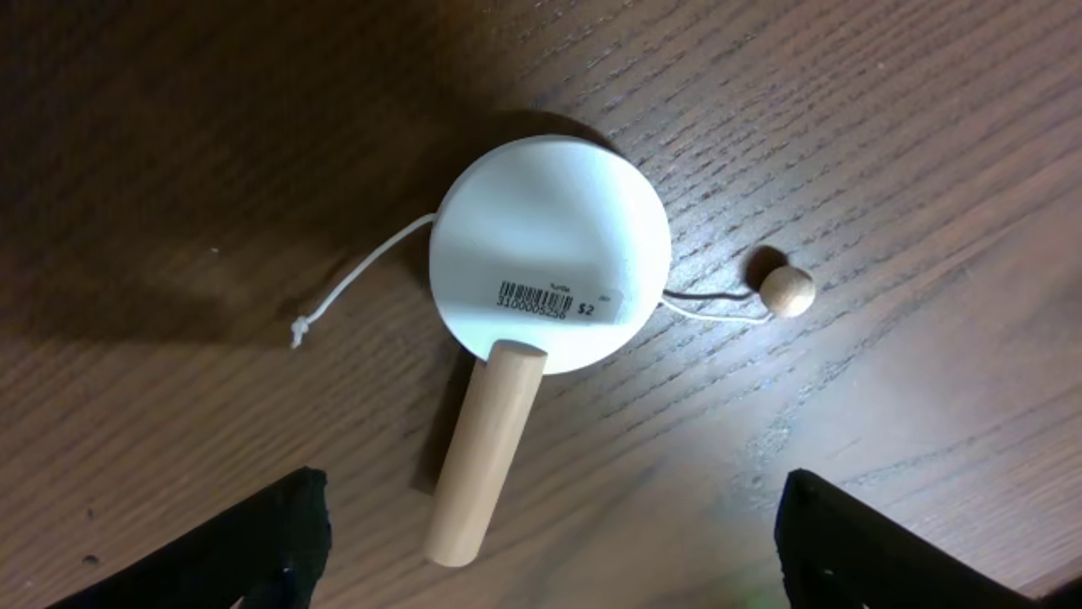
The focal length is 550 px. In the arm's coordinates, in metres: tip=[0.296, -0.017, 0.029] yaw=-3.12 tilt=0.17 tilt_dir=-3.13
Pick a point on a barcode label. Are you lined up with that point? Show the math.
Barcode label: pixel (519, 296)
Going straight down, the gripper lands at: (520, 411)
Error right in the picture ≈ 0.001 m
Error up in the picture ≈ 0.026 m
Picture right, in the arm's axes = (cos(yaw), sin(yaw)) = (cos(-3.12), sin(-3.12)) = (-1.000, -0.022)
Picture up, in the arm's axes = (-sin(yaw), cos(yaw)) = (0.022, -1.000)
Move = error right × picture right + error up × picture up = 0.001 × (-1.000, -0.022) + 0.026 × (0.022, -1.000) = (0.000, -0.026) m
Goal = tip + move = (0.296, -0.017) + (0.000, -0.026) = (0.296, -0.043) m
Distance to move = √(0.000² + (-0.026)²) = 0.026 m
Lined up (within 0.02 m)? 0.026 ≥ 0.02, so no
